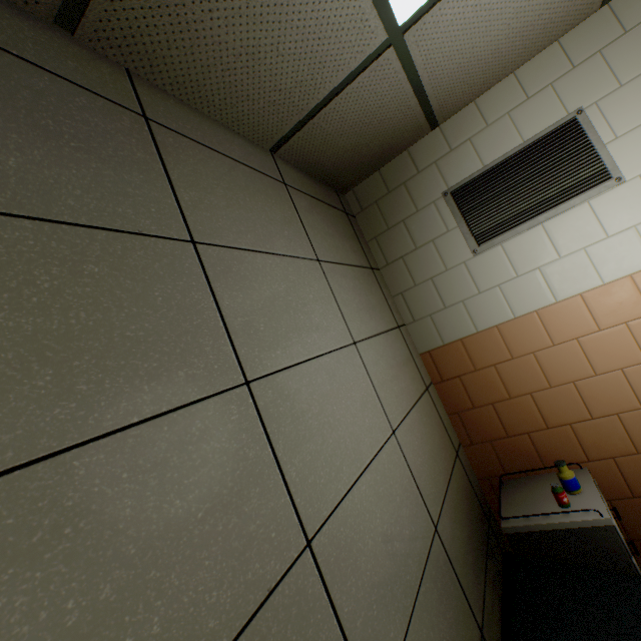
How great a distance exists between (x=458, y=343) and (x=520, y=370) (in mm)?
426

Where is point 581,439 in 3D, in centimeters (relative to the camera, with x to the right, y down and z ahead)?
(167, 76, 205)

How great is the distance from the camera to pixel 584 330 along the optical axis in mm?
1995

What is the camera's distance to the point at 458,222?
2.28m

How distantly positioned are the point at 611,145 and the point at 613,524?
204 centimetres

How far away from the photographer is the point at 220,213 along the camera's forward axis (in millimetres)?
1220

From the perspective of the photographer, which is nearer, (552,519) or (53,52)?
(53,52)

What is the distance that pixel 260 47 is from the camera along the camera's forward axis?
1251mm

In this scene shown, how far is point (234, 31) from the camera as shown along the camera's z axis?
1.16m

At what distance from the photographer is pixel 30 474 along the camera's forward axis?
52 cm

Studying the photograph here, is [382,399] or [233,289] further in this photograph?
[382,399]

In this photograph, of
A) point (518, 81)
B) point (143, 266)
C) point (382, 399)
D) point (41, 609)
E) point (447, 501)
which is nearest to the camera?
point (41, 609)

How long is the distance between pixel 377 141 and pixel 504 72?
857 millimetres

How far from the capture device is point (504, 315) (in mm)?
2201

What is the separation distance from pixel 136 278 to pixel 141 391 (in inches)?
11.6

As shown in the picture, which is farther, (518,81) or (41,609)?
(518,81)

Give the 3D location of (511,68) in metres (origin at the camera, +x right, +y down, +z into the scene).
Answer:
(1.19, -1.57, 1.99)

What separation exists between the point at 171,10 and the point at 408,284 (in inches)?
79.2

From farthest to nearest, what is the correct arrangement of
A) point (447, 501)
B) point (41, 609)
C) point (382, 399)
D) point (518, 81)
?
point (518, 81) → point (447, 501) → point (382, 399) → point (41, 609)

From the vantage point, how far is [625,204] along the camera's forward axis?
6.08 feet

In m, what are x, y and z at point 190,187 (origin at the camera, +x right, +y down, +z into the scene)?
(-0.46, -0.47, 1.14)

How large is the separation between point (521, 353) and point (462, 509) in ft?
3.52

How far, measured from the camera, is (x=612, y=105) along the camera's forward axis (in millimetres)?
1844
